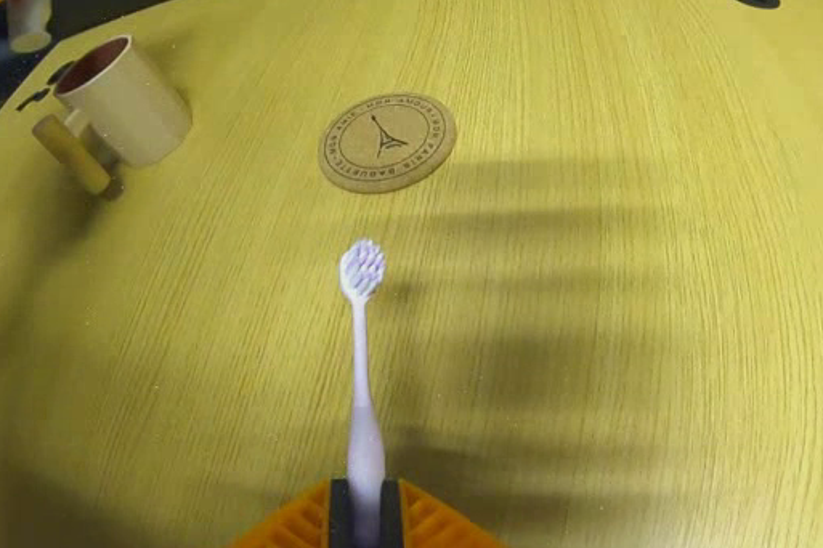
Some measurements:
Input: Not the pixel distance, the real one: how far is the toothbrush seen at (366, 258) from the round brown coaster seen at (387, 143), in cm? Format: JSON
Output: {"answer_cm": 12.9}
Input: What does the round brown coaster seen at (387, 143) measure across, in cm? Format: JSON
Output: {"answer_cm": 9.0}
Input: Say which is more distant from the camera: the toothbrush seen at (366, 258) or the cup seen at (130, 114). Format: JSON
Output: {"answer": "cup"}
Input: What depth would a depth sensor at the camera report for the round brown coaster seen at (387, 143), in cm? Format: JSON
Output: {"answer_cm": 31.5}
